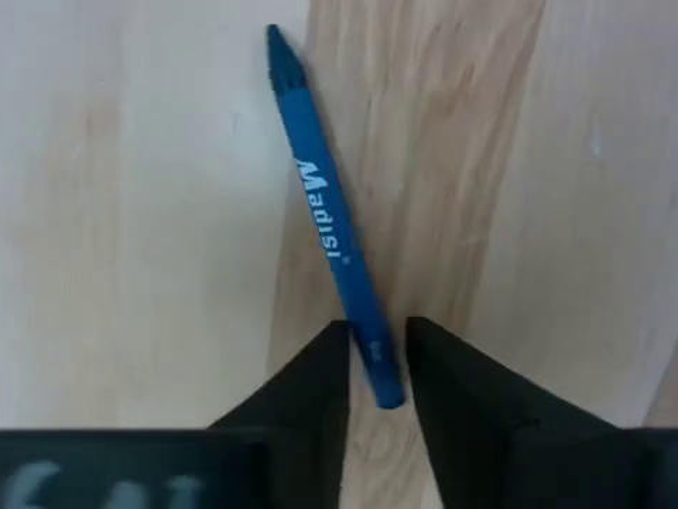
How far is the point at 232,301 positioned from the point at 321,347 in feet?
0.090

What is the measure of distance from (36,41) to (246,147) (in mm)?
51

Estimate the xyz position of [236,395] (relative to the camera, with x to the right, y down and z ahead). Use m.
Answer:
(-0.025, 0.034, 0.110)

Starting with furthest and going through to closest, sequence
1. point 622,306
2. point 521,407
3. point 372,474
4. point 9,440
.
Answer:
point 372,474
point 622,306
point 521,407
point 9,440

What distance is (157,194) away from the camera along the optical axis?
0.327ft

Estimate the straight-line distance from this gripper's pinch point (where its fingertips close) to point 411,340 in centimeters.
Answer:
1.4

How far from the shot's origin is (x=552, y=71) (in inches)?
3.10

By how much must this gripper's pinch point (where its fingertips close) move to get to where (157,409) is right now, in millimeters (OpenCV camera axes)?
(-56, 20, 7)

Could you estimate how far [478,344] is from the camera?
9.5 centimetres

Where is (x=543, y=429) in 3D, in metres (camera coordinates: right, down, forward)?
(0.026, 0.022, 0.057)

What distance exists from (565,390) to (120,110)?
110 millimetres

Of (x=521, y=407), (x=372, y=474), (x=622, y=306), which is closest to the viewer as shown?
(x=521, y=407)

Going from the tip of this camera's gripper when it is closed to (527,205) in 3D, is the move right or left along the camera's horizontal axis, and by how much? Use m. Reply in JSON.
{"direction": "right", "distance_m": 0.026}

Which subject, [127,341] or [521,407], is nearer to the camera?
[521,407]

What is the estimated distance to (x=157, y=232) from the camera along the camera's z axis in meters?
0.102

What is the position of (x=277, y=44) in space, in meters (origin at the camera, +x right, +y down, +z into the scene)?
(-0.011, -0.039, 0.085)

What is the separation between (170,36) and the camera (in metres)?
0.090

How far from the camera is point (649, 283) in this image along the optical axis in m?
0.085

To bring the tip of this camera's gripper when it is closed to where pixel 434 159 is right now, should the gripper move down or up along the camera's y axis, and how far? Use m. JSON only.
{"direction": "up", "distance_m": 0.038}

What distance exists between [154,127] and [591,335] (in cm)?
9.8

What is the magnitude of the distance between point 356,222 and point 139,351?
6.4 cm

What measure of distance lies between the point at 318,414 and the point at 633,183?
0.068m

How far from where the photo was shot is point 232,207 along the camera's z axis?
97 millimetres

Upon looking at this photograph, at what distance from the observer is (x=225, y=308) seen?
0.104m

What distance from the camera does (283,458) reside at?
0.123ft

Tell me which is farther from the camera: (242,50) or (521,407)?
(242,50)
